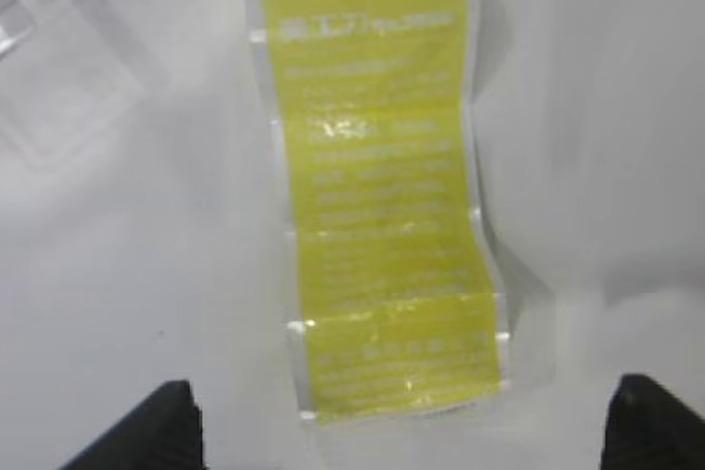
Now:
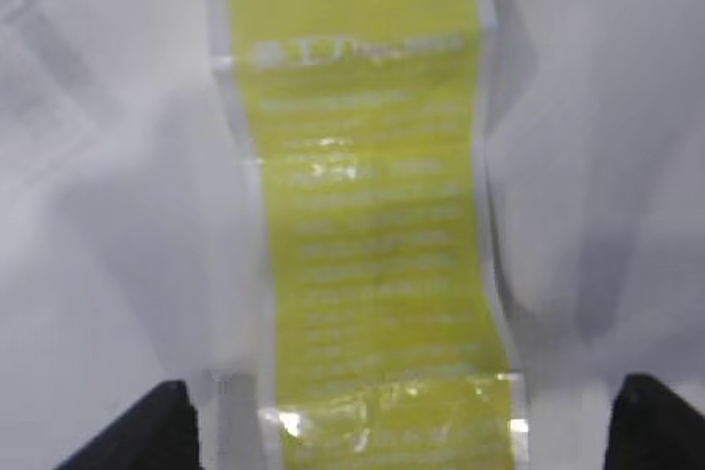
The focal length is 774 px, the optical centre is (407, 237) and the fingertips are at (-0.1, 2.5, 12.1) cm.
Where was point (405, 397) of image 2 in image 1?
[407, 313]
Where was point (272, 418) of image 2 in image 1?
[298, 330]
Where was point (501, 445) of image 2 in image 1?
[488, 354]
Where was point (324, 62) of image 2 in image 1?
[340, 35]
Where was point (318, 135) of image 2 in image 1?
[334, 98]
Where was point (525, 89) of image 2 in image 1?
[504, 61]
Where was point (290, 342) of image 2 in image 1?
[310, 271]
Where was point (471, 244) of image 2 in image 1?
[461, 192]
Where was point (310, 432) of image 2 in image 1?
[329, 342]
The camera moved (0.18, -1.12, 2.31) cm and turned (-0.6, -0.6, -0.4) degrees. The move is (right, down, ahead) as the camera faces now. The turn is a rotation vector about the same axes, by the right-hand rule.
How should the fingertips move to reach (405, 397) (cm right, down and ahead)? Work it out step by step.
In image 1: (407, 313)
Lens distortion: small
Without the rotation = (407, 313) rotated by (0.6, 0.6, 0.4) degrees = (415, 305)
Disparity in y = 305 - 397 = -92 px
Pixels from centre = 305 - 237 = 68 px
Depth = (focal length * move down - pixels from centre * move ahead) / disparity = (774 * (-1.12) - 68 * 2.31) / (-92) = (-866.88 - 157.08) / (-92) = -1023.96 / (-92) = 11.1 cm
Right of the camera = (x - centre x) * depth / focal length = (405 - 407) * 11.1 / 774 = 0.0 cm
Down from the camera = (y - centre y) * depth / focal length = (397 - 237) * 11.1 / 774 = 2.3 cm
Offset = (right, down, depth) - fingertips = (0.0, 2.3, 11.1) - (-0.1, 2.5, 12.1) = (0.1, -0.2, -1.0) cm
Between the fingers? yes
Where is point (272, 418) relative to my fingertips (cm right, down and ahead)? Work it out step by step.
In image 1: (298, 330)
Lens distortion: small
Without the rotation = (298, 330) rotated by (0.6, 0.6, 0.4) degrees = (306, 321)
Disparity in y = 321 - 418 = -97 px
Pixels from centre = 321 - 237 = 84 px
Depth = (focal length * move down - pixels from centre * move ahead) / disparity = (774 * (-1.12) - 84 * 2.31) / (-97) = (-866.88 - 194.04) / (-97) = -1060.92 / (-97) = 10.9 cm
Right of the camera = (x - centre x) * depth / focal length = (272 - 407) * 10.9 / 774 = -1.9 cm
Down from the camera = (y - centre y) * depth / focal length = (418 - 237) * 10.9 / 774 = 2.5 cm
Offset = (right, down, depth) - fingertips = (-1.9, 2.5, 10.9) - (-0.1, 2.5, 12.1) = (-1.8, 0.0, -1.2) cm
Between the fingers? yes
